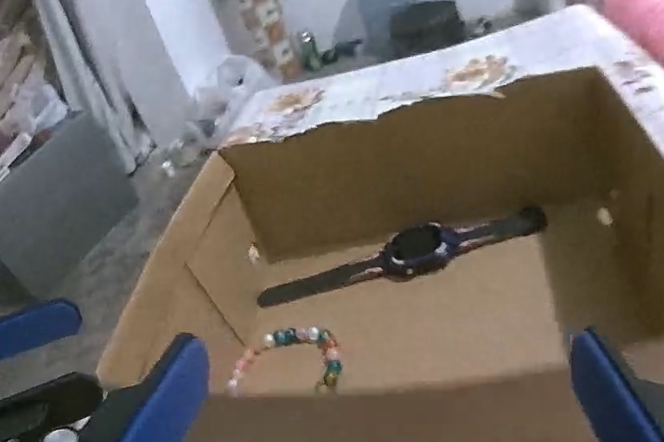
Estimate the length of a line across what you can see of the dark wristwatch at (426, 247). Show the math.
True size ≈ 23.0 cm
Endpoints: (258, 298), (543, 213)
Size in the image = √((543 − 258)² + (298 − 213)²) = 297 px
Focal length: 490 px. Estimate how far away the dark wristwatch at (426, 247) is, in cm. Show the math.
Distance from the camera = focal length × true size / size in the image = 490 × 23.0 / 297 = 37.9 cm
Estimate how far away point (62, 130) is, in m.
1.285
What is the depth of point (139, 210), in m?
1.518
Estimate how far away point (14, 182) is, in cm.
115.8
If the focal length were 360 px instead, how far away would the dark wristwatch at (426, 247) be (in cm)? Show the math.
Distance from the camera = focal length × true size / size in the image = 360 × 23.0 / 297 = 27.9 cm
